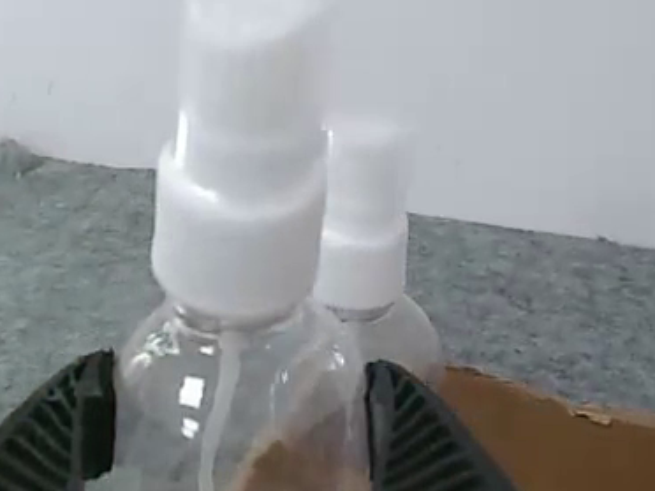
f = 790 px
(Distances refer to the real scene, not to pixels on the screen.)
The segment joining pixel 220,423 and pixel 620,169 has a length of 29.6 cm.
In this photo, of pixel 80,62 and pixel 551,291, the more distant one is pixel 80,62.
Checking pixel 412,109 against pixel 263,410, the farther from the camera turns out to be pixel 412,109.
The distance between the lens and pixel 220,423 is 10.6 cm.
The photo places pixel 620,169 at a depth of 35.9 cm.
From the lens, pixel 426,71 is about 36.6 cm away.
